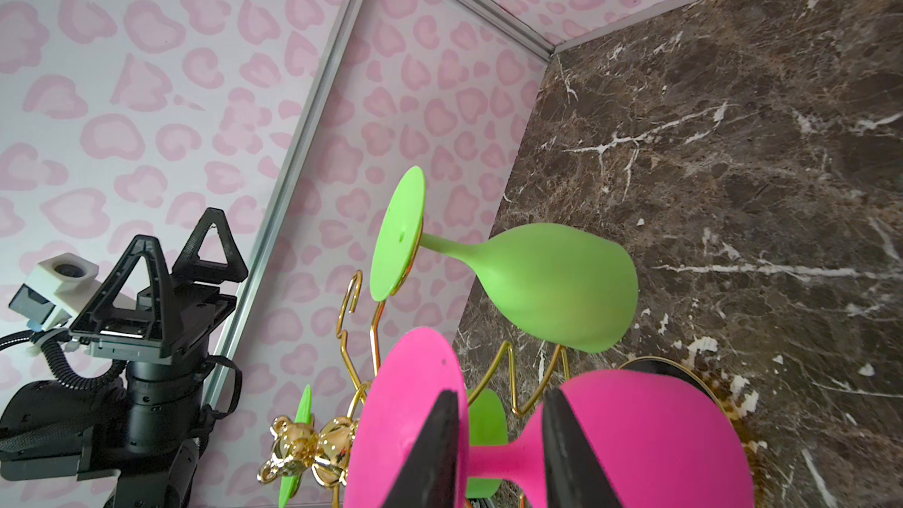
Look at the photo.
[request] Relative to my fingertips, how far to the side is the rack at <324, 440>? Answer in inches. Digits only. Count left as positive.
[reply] +3.6
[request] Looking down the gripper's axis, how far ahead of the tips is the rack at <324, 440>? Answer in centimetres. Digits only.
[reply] 5.9
